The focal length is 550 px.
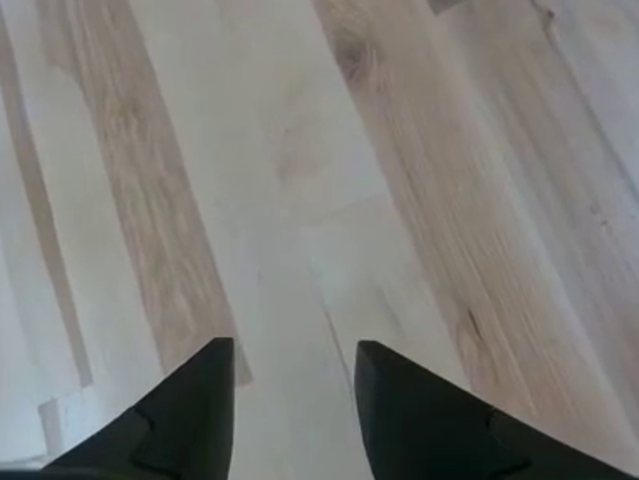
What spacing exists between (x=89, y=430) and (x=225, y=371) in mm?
220

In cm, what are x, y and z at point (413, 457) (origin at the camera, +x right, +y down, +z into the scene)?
(1.3, 3.1, 7.9)

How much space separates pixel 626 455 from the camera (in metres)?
0.192

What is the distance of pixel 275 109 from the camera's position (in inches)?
10.01

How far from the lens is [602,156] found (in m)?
0.208

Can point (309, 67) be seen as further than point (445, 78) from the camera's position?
Yes

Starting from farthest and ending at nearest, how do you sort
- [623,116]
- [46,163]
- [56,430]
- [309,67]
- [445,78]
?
[46,163], [56,430], [309,67], [445,78], [623,116]

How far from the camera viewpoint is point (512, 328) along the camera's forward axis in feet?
0.686

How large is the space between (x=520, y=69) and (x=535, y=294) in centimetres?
8.6

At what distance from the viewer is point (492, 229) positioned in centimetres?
21.6

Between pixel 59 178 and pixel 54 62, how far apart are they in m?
0.071

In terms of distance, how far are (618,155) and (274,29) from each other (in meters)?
0.153

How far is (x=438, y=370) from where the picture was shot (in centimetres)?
21.5

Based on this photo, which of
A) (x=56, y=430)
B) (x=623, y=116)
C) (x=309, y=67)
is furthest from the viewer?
(x=56, y=430)

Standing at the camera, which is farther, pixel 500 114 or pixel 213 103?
pixel 213 103

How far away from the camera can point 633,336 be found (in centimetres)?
19.7

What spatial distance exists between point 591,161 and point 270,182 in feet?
0.413

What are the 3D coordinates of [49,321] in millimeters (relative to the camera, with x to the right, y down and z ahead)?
(-150, 45, 284)

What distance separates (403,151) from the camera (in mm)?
232

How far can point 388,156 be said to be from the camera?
0.767 ft

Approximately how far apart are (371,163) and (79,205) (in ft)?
0.531

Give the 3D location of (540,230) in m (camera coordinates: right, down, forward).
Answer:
(0.080, -0.003, 0.211)

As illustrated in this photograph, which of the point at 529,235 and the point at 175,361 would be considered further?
the point at 175,361
